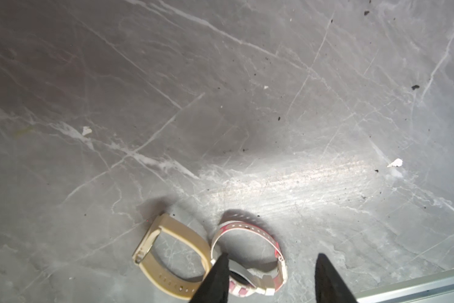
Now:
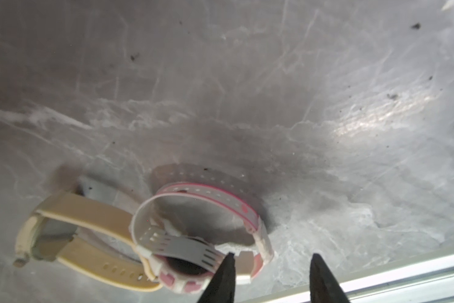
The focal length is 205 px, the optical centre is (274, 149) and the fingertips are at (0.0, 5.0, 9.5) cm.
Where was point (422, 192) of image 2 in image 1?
[371, 250]
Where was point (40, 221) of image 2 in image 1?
[158, 234]
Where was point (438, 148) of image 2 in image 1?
[381, 226]
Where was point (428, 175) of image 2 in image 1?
[375, 240]
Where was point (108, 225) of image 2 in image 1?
[194, 243]
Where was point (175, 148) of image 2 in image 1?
[245, 200]
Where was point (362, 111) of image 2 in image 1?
[349, 201]
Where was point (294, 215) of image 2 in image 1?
[301, 254]
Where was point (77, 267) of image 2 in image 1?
[146, 273]
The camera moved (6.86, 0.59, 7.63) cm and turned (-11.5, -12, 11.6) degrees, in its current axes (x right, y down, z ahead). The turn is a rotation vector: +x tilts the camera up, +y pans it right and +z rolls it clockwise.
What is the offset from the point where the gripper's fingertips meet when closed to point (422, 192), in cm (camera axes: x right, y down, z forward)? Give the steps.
In image 1: (371, 250)
Lens distortion: small
Corrected for the turn = (371, 250) rotated by (11.5, 12, -11.6) degrees = (437, 186)
Shift in x = 437 - 422 = 15 px
Pixels from centre = 437 - 274 = 163 px
Depth = (focal length * move right - pixels from centre * move ahead) / shift = (205 * 6.86 - 163 * 7.63) / 15 = (1406.3 - 1243.69) / 15 = 162.61 / 15 = 10.8 cm
Right of the camera ≈ 7.8 cm
Down from the camera ≈ 2.1 cm
Offset = (right, down, depth) - fingertips = (7.8, 2.1, 10.8) - (0.0, 5.0, 9.5) = (7.8, -2.9, 1.3) cm
If I closed now, would that point be between the fingertips? no
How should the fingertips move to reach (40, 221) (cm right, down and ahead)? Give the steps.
In image 1: (158, 234)
Lens distortion: small
Corrected for the turn = (158, 234) rotated by (11.5, 12, -11.6) degrees = (227, 199)
Shift in x = 227 - 40 = 187 px
Pixels from centre = 227 - 274 = -47 px
Depth = (focal length * move right - pixels from centre * move ahead) / shift = (205 * 6.86 - (-47) * 7.63) / 187 = (1406.3 - (-358.61)) / 187 = 1764.91 / 187 = 9.4 cm
Right of the camera ≈ -10.7 cm
Down from the camera ≈ 3.1 cm
Offset = (right, down, depth) - fingertips = (-10.7, 3.1, 9.4) - (0.0, 5.0, 9.5) = (-10.7, -1.9, -0.1) cm
If I closed now, would that point be between the fingertips? no
